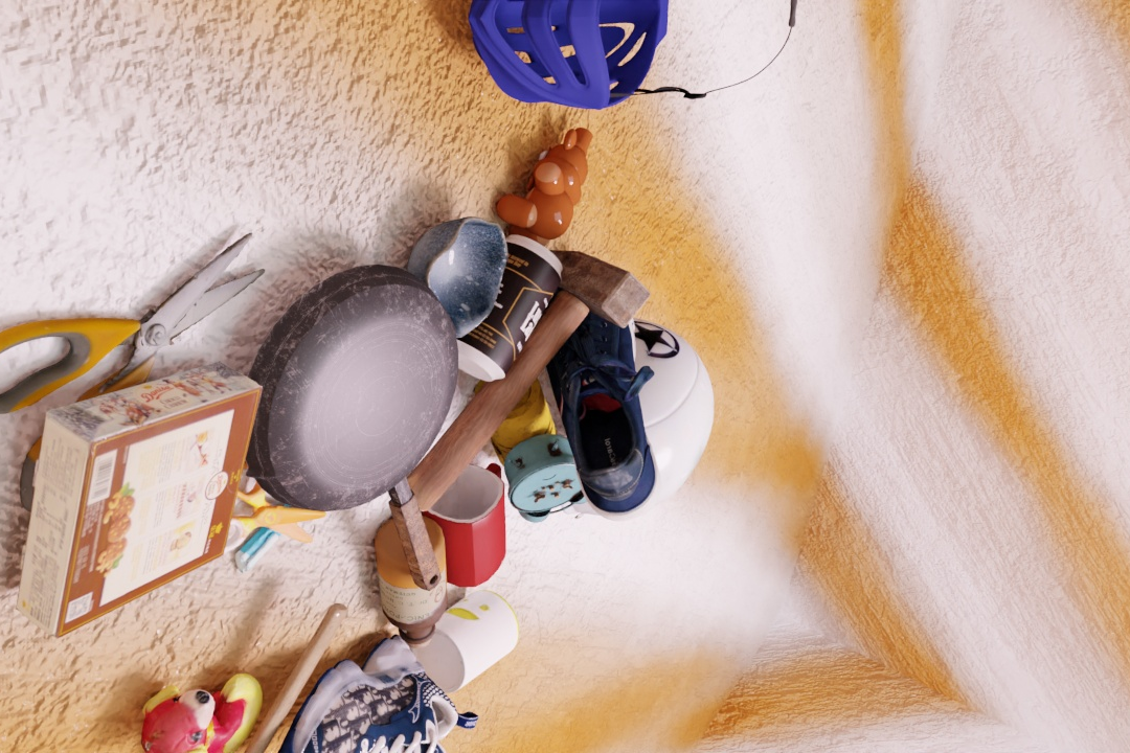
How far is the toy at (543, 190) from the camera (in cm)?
92.6
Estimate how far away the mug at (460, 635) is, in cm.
110.6
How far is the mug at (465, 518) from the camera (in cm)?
101.0
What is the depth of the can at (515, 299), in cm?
90.7
